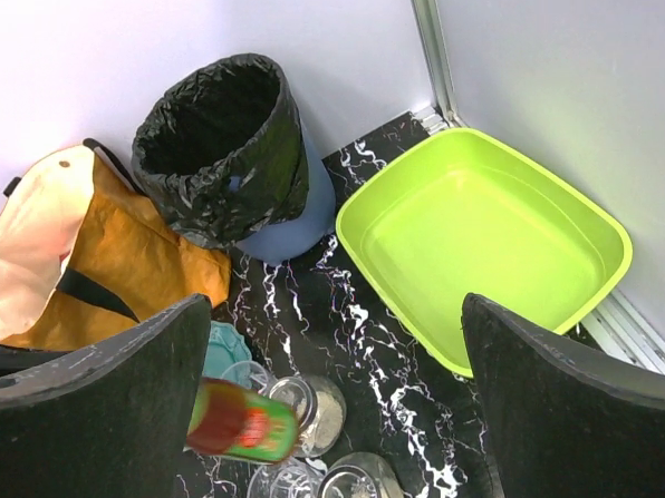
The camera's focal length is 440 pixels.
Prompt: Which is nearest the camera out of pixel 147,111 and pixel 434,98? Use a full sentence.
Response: Of pixel 147,111 and pixel 434,98, nearest the camera position is pixel 147,111.

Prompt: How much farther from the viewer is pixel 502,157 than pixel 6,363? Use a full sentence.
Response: The additional distance from the camera to pixel 502,157, beyond pixel 6,363, is 423 millimetres.

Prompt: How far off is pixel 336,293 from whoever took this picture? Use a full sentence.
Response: The photo places pixel 336,293 at a depth of 711 millimetres.

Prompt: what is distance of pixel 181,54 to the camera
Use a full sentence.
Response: Pixel 181,54 has a depth from the camera of 662 millimetres.

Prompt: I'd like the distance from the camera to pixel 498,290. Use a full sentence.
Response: Measured from the camera, pixel 498,290 is 610 millimetres away.

